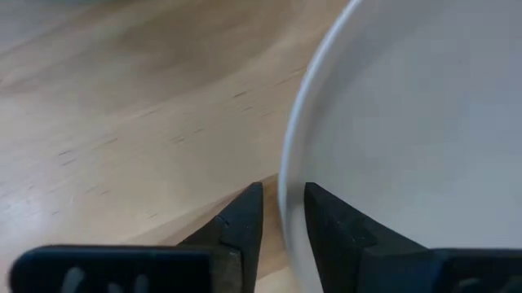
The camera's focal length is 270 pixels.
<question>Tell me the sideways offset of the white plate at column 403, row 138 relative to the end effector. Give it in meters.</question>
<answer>right: 0.046 metres</answer>
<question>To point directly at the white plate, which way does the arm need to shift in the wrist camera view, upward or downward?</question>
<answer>up</answer>
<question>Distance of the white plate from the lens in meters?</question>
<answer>roughly 0.105 metres</answer>
